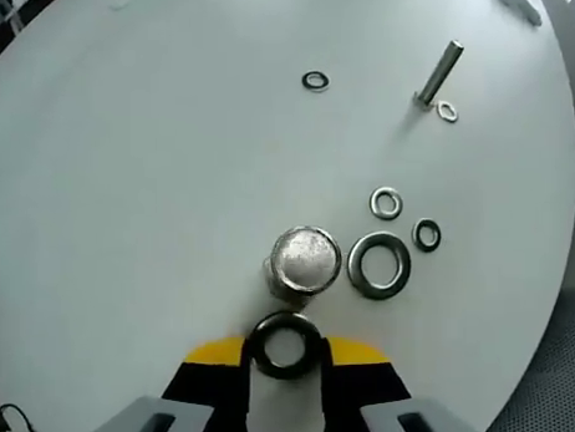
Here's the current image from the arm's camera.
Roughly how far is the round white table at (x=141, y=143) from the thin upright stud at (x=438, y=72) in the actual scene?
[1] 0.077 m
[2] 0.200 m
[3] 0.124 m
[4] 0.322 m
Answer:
[2]
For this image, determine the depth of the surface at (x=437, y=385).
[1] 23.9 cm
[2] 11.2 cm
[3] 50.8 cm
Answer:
[2]
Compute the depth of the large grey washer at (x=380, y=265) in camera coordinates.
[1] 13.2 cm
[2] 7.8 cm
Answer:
[1]
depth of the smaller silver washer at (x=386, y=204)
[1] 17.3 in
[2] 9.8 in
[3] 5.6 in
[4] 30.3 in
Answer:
[3]
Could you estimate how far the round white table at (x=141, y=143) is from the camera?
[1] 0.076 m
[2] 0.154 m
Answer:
[2]
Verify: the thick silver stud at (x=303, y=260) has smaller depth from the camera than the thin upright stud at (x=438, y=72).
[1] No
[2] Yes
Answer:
[2]
